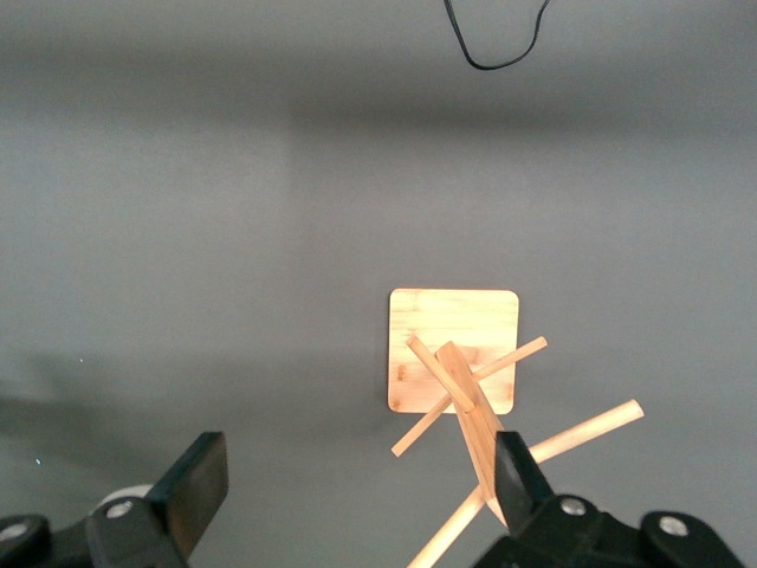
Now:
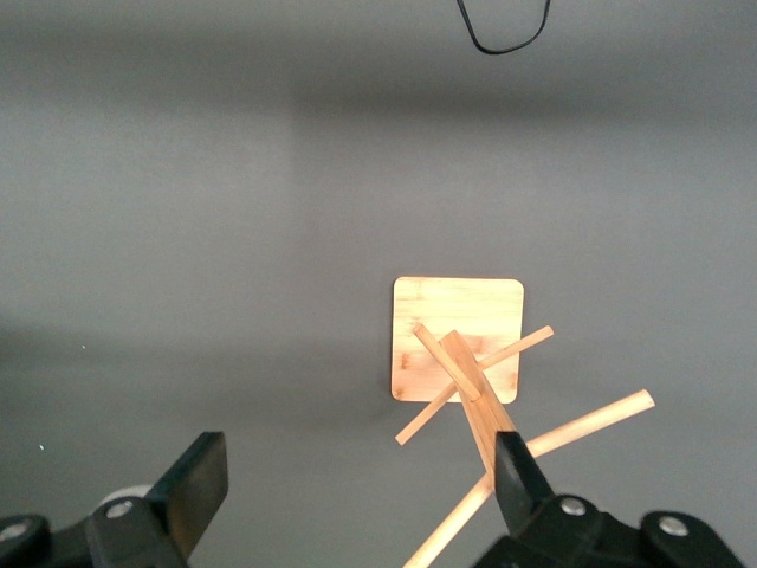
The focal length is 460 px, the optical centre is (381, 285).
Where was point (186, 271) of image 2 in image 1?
[183, 284]
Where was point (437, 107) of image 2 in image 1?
[431, 121]
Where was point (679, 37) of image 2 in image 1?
[667, 53]
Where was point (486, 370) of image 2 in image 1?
[482, 381]
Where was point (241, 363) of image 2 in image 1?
[239, 376]
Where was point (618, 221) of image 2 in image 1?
[610, 232]
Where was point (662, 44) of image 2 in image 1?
[651, 59]
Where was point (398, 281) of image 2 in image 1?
[394, 292]
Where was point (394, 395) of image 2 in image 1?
[391, 407]
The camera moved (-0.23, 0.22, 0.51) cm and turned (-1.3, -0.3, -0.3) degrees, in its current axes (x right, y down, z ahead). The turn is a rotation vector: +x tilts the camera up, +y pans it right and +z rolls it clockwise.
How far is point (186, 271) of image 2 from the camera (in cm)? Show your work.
In image 1: (183, 284)
Lens distortion: small
Corrected for the turn = (183, 284) rotated by (1.3, 0.3, 0.3) degrees = (186, 273)
Disparity in y = 273 - 271 = 2 px, too small to triangulate
Depth ≈ 58.9 cm
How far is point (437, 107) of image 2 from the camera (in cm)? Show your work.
In image 1: (431, 121)
Lens distortion: small
Corrected for the turn = (431, 121) rotated by (1.3, 0.3, 0.3) degrees = (435, 109)
Disparity in x = 435 - 437 = -2 px, too small to triangulate
Depth ≈ 55.8 cm
